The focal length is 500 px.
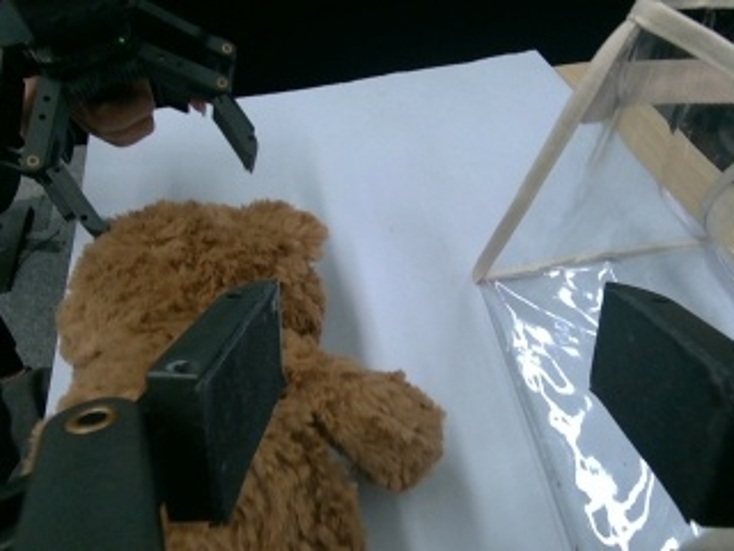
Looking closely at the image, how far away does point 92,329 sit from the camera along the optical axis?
0.231m

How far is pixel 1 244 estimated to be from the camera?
4.370 feet

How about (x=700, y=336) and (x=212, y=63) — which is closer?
(x=700, y=336)

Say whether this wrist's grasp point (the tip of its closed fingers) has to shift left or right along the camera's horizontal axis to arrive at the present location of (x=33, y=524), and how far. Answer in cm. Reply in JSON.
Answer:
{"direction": "left", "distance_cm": 4.5}

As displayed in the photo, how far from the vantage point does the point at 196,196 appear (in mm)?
444

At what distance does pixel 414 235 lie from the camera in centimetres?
40.9

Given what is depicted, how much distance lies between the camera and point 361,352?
1.124 feet

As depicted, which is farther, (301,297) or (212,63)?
(212,63)

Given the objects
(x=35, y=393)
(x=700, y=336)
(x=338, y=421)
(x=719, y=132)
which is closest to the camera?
(x=700, y=336)

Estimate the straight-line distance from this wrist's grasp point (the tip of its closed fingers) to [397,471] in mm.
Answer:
141

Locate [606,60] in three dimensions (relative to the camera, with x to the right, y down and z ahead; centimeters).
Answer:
(11.1, -9.9, 22.4)

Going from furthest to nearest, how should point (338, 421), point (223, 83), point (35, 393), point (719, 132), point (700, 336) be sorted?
point (35, 393)
point (719, 132)
point (223, 83)
point (338, 421)
point (700, 336)

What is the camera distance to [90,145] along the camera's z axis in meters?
0.490

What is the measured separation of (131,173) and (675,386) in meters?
0.482

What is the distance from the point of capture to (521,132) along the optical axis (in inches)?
19.50

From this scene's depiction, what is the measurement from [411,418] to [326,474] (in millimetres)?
55

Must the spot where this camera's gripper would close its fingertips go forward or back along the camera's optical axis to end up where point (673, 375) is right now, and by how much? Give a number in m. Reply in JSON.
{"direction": "back", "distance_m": 0.037}

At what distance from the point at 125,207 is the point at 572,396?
385mm

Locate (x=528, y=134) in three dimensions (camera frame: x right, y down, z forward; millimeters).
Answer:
(163, -141, 491)

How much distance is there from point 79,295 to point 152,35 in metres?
0.152

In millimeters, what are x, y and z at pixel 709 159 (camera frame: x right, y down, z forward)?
(253, -85, 354)

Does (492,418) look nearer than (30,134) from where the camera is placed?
No

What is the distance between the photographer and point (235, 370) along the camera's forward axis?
2.97 inches

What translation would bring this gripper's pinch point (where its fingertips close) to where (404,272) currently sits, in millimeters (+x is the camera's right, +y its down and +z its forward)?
(16, -11, 273)

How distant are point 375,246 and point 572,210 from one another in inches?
6.87

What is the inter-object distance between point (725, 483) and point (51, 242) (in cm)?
159.3

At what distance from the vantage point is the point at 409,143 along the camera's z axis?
0.486 meters
